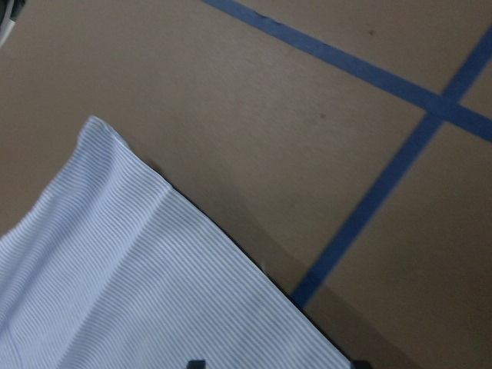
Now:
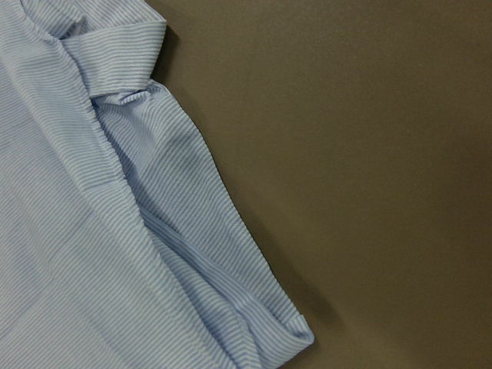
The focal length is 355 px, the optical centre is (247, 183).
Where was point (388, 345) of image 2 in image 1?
out of view
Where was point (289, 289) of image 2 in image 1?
out of view
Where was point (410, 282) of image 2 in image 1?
out of view
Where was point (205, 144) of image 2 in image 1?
out of view
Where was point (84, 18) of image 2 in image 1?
out of view
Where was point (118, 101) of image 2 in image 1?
out of view
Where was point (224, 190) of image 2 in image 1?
out of view
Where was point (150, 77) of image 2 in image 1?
out of view
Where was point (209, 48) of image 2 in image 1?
out of view
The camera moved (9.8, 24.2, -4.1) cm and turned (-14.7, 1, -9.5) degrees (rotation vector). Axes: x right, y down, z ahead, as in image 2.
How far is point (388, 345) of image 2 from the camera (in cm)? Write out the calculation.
Same point in image 1: out of view, so can't triangulate
Depth ~ 18.4 cm
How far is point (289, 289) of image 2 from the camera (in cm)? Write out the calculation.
Same point in image 1: out of view, so can't triangulate
Depth ~ 20.5 cm
